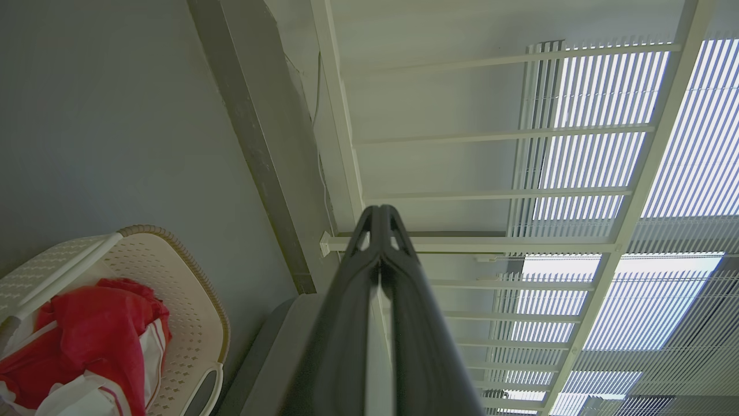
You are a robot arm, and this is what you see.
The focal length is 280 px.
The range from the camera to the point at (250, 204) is seven hundred sixty-nine millimetres.
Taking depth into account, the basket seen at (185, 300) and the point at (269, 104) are five hundred sixteen millimetres apart.
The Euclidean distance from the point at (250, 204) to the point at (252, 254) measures one hundred thirty-nine millimetres.
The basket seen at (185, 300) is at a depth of four hundred fifty-three millimetres.
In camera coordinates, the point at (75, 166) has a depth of three hundred seventy-seven millimetres.
